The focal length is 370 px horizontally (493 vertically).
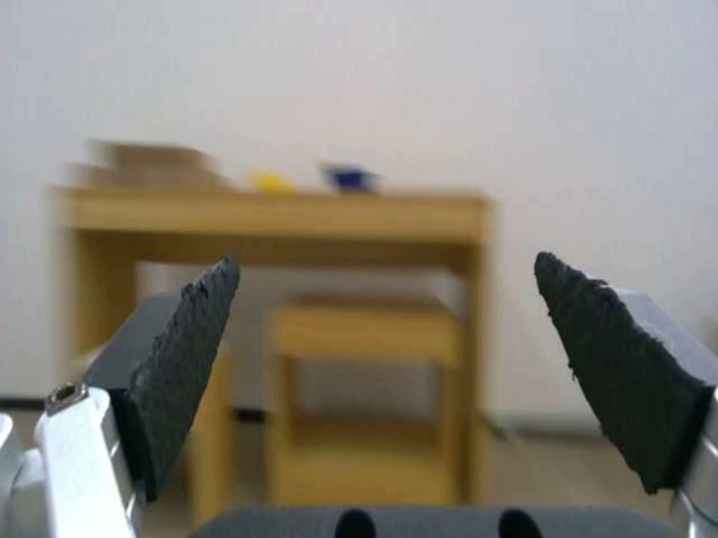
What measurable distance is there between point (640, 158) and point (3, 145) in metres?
2.641

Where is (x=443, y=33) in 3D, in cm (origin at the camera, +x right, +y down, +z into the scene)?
(31.1, -67.2, 138.1)

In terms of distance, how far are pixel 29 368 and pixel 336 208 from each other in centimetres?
162.7

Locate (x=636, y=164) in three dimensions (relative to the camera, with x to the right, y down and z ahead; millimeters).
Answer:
(1024, -290, 1352)

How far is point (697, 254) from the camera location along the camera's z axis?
1352 millimetres

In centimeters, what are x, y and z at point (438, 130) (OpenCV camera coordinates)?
(30.1, -40.3, 141.5)

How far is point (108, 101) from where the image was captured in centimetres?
154.6

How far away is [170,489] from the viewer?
1191 mm

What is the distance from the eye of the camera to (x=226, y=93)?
1491mm

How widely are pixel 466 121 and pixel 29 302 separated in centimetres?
200.5

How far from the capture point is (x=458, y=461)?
110.5 cm

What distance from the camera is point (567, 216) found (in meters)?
1.393

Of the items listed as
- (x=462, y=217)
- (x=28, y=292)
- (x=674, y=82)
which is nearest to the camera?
(x=462, y=217)

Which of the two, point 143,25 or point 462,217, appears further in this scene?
point 143,25

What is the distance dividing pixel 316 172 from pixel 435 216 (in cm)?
59.8

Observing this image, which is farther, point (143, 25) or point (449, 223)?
point (143, 25)

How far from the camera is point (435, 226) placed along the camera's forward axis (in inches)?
42.29

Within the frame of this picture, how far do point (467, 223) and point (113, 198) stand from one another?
42.85 inches

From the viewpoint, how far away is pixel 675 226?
1.353 m

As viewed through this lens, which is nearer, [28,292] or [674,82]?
[674,82]

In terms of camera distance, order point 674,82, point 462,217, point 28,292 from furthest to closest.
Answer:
point 28,292
point 674,82
point 462,217

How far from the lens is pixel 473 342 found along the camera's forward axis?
1.053 meters

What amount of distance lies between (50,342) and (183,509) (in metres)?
1.059
